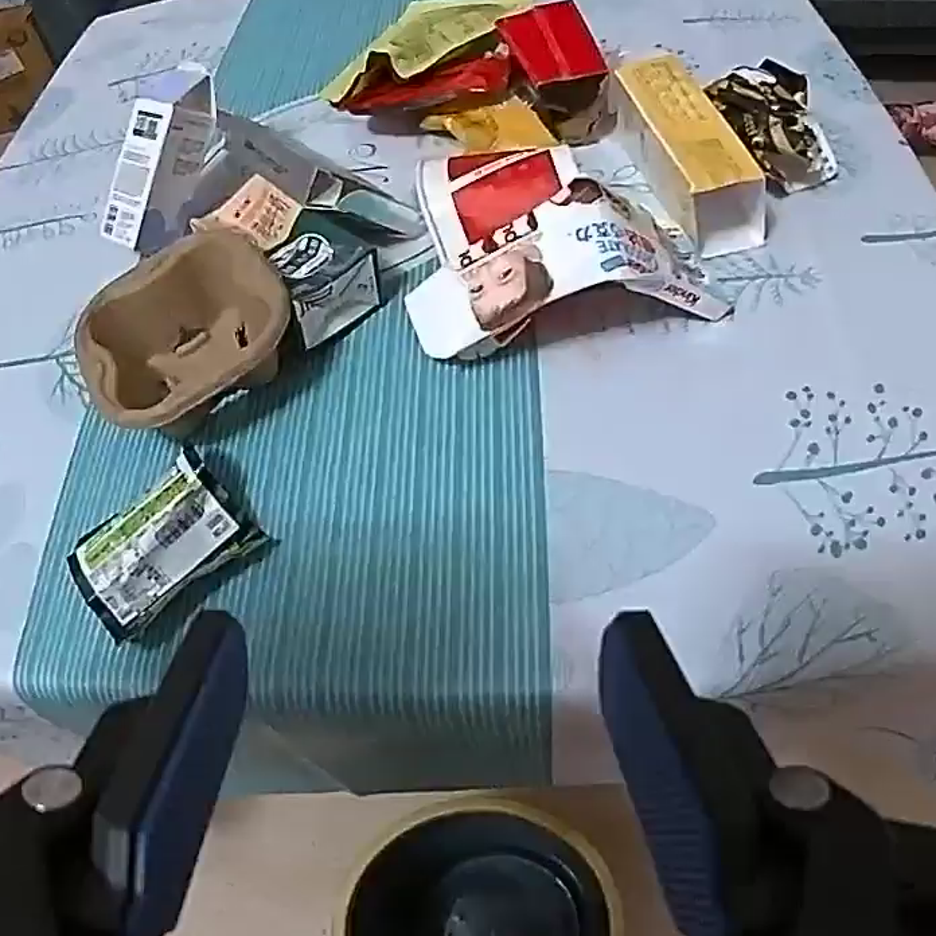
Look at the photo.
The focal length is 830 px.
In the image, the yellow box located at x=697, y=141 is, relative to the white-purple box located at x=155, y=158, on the right.
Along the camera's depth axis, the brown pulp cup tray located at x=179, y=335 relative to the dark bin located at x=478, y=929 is closer.
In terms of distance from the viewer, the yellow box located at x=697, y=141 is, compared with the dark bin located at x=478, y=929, closer.
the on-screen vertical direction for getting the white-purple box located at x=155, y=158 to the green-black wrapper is down
